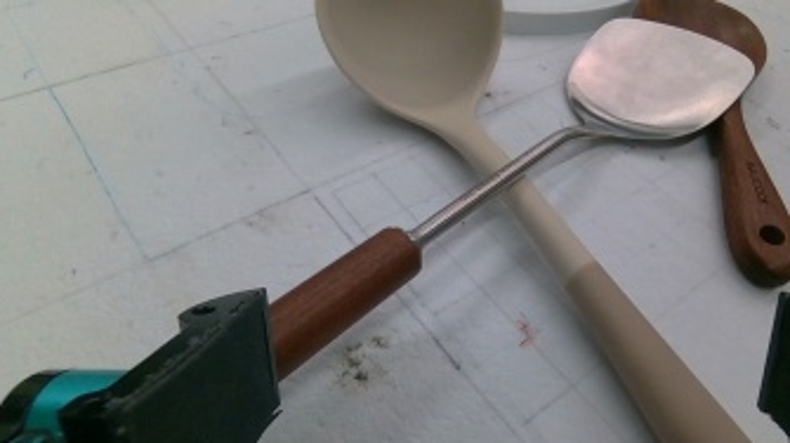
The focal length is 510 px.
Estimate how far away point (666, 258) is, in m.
0.20
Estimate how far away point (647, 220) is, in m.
0.21
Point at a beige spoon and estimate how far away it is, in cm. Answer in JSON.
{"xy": [413, 48], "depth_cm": 23.9}
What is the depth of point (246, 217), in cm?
19.7
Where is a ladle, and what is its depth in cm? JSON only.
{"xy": [762, 241], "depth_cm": 19.2}
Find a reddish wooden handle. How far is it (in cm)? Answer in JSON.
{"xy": [333, 300], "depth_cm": 13.7}
